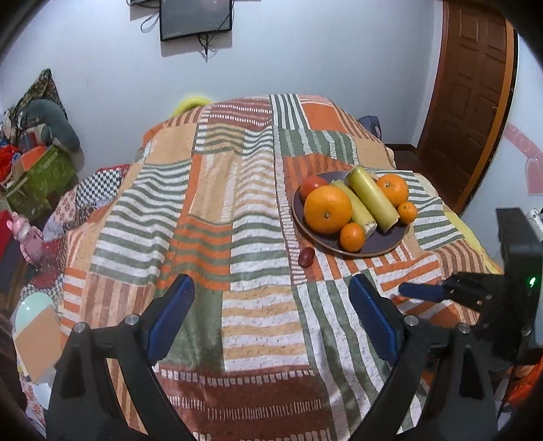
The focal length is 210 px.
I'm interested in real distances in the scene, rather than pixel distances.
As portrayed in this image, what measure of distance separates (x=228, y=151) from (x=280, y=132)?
0.152m

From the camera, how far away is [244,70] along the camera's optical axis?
1034 millimetres

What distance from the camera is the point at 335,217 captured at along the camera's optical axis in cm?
26.3

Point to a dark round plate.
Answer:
[374, 243]

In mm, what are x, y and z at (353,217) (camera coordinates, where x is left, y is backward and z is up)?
(-118, -286, 5)

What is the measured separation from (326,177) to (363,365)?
314 mm

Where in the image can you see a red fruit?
[313, 184]

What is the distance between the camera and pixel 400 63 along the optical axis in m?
1.153

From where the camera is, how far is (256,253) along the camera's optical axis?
10.62 inches

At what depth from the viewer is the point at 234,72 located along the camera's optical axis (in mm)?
1027

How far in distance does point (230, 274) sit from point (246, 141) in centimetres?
33.7

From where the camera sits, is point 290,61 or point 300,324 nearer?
point 300,324

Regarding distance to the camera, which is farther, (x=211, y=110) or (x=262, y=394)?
(x=211, y=110)

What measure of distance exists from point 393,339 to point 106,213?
37.2 centimetres

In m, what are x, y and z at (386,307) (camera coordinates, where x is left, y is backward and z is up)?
(-0.051, -0.077, -0.039)

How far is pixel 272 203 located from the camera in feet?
1.126

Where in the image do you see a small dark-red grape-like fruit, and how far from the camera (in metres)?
(306,256), 0.258 metres

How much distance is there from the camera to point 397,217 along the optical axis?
268 mm

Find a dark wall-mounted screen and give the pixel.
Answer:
[196, 18]

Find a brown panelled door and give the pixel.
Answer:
(473,93)

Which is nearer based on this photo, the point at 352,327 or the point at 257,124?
the point at 352,327

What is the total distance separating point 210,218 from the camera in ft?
1.055
